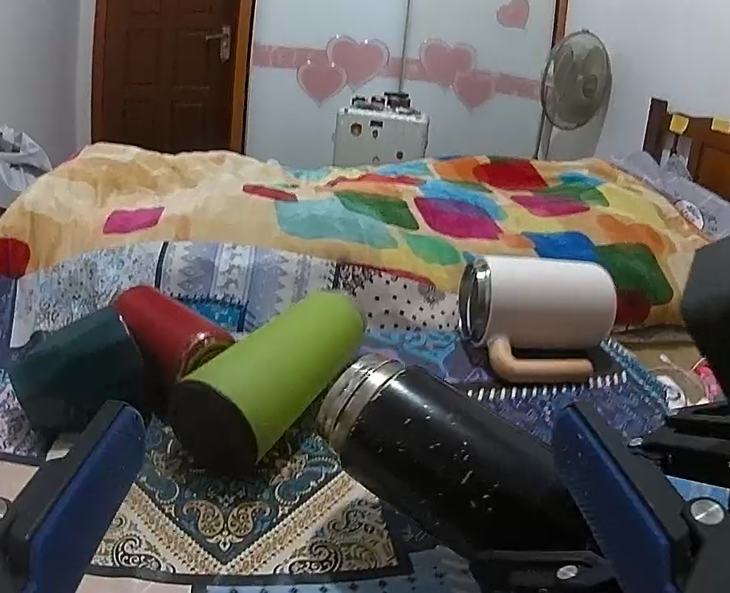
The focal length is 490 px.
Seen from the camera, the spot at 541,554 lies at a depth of 6 inches.
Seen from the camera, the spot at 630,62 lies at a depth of 65 inches.
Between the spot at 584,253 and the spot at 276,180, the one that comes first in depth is the spot at 584,253.
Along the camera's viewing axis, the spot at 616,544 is 3 inches out.
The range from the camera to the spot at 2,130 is 54 inches.
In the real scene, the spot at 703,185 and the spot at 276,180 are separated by 54 inches, point to point.
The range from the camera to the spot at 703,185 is 52 inches.
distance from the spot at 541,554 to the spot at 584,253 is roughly 33 inches
